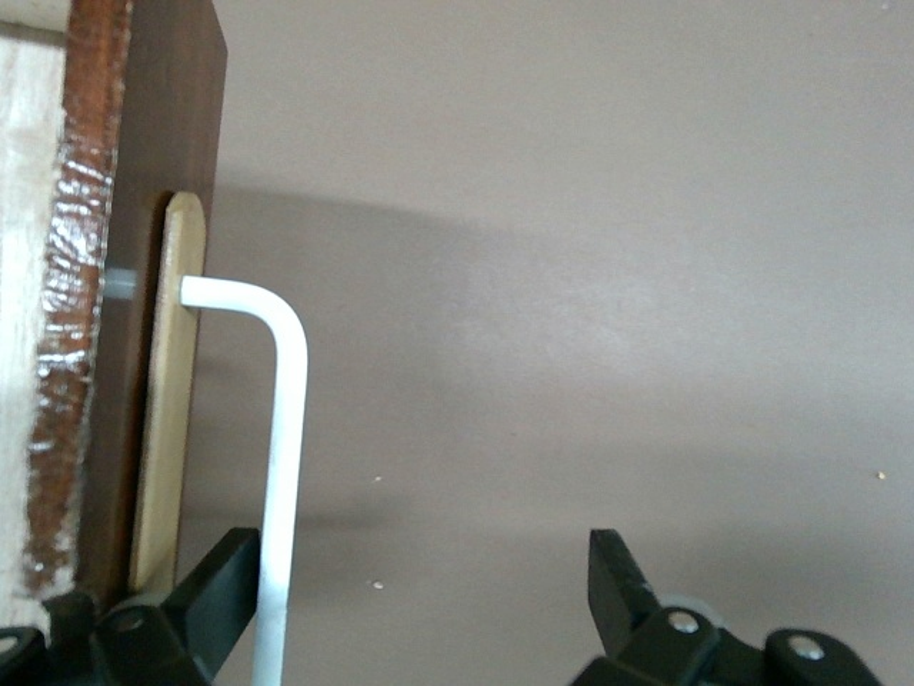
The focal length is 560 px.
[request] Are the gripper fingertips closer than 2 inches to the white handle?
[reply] nope
